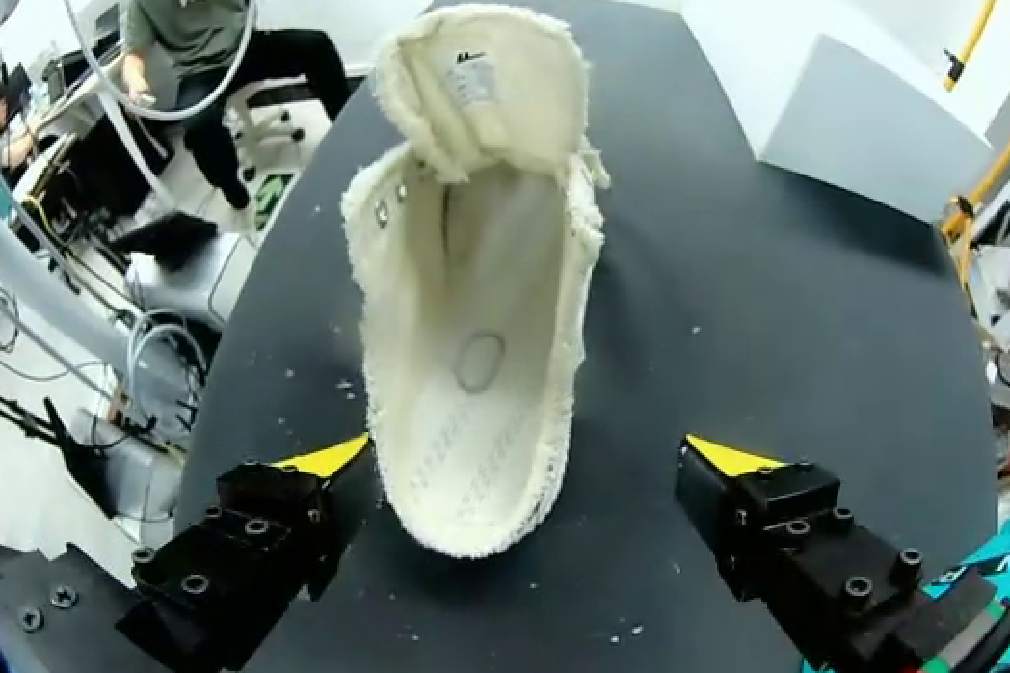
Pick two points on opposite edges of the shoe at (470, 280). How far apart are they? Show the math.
Actual size ≈ 8.3 cm
Opposite edges: (352, 269), (588, 292)
Size in pixels = √((588 - 352)² + (292 - 269)²) = 237 px
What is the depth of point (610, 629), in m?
0.144
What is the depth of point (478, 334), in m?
0.208
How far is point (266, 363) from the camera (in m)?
0.200
